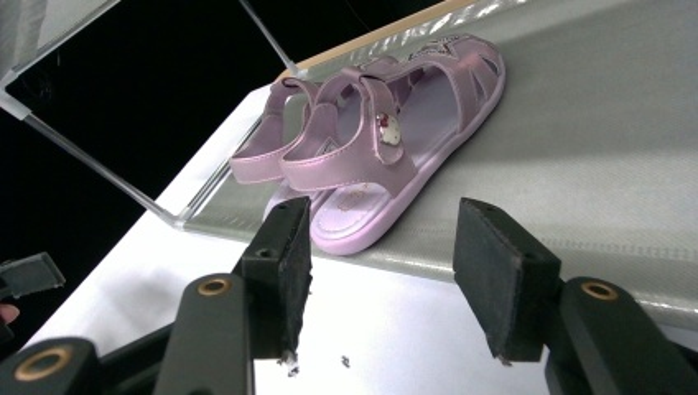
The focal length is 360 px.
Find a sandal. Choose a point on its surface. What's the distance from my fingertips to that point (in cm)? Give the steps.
Where the fingertips would meet: pixel (376, 218), depth ≈ 11.2 cm
Sandal: pixel (376, 170), depth ≈ 17.4 cm
Forward = object depth − fingertip depth = 17.4 − 11.2 = 6.2 cm
Right of the fingertips ≈ 0.5 cm
Down from the fingertips ≈ -2.0 cm
Distance = √(forward² + right² + down²) = √(6.2² + 0.5² + (-2.0)²) = 6.5 cm
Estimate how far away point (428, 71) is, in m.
0.276
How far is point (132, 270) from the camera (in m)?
0.404
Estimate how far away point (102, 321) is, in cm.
36.3
